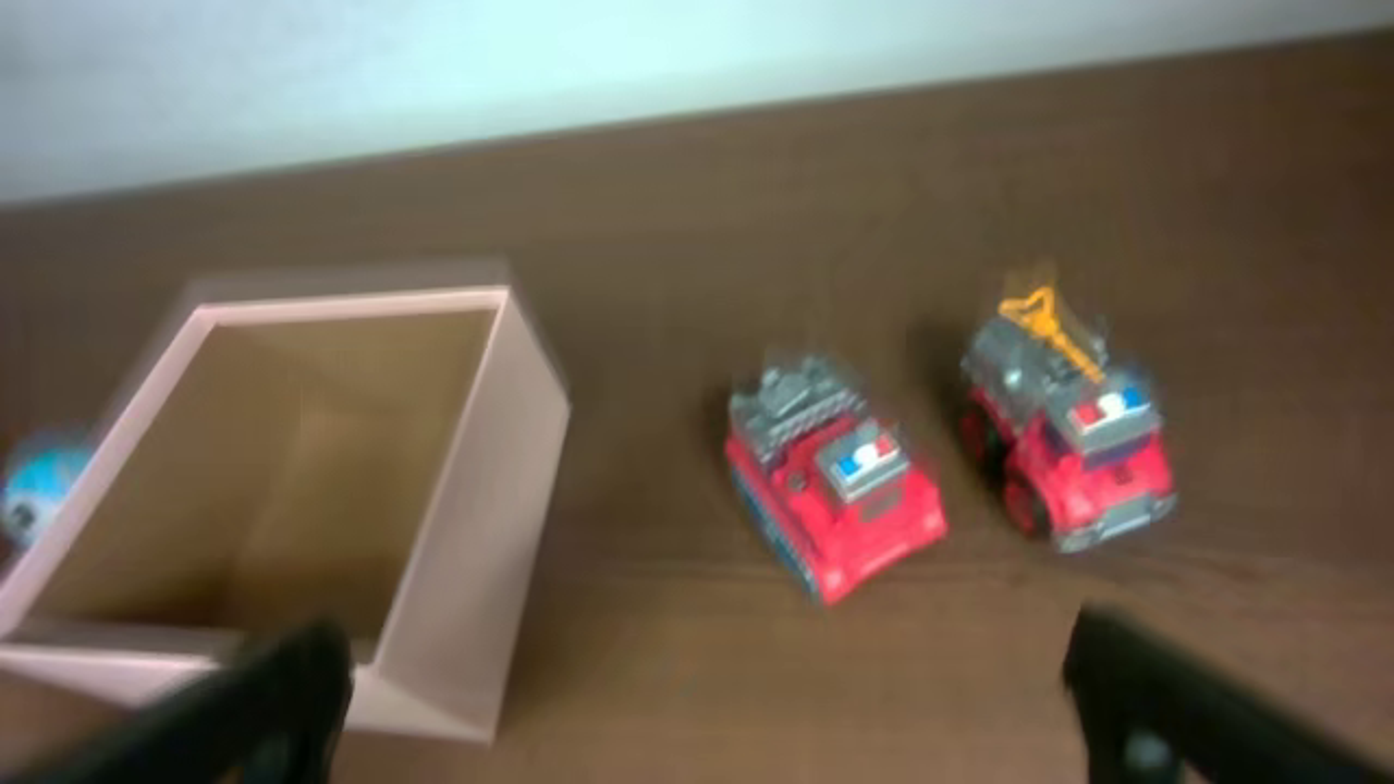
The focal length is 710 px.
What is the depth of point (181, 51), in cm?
58.0
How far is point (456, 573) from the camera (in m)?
0.286
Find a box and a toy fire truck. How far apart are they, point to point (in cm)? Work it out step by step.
Box: at (316, 480), depth: about 42.5 cm
Toy fire truck: at (839, 493), depth: about 27.4 cm
Offset in the image plane: about 28.4 cm
Depth offset = 42.5 - 27.4 = 15.1 cm
Total distance = sqrt(offset in the image plane^2 + depth offset^2) = sqrt(28.4^2 + 15.1^2) = 32.2 cm
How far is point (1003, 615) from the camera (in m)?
0.310
